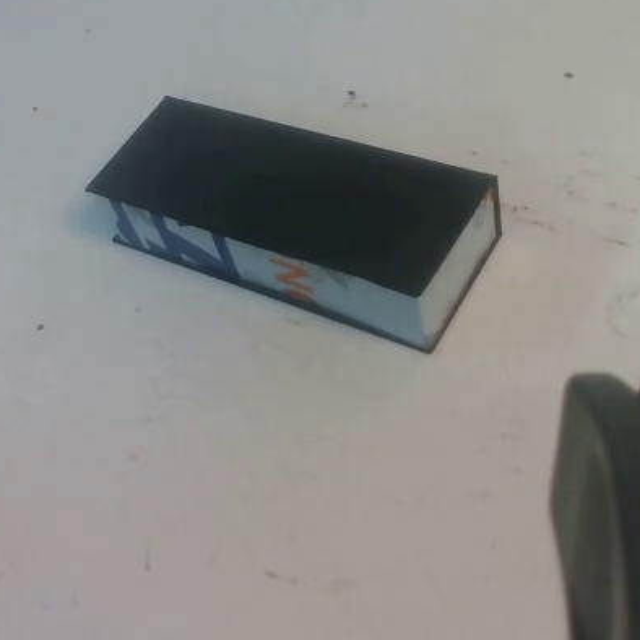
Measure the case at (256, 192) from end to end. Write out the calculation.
Physical size ≈ 18.0 cm
Endpoints: (123, 146), (480, 271)
Size in the image = √((480 − 123)² + (271 − 146)²) = 378 px
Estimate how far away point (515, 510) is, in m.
0.36
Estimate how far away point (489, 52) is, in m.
0.52
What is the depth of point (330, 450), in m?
0.39
